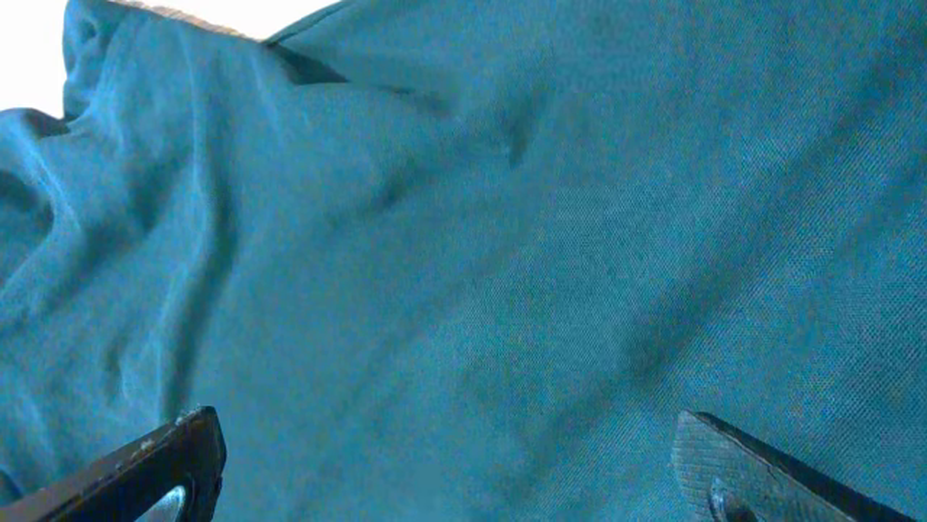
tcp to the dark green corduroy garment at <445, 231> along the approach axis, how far About 4.4 inches.
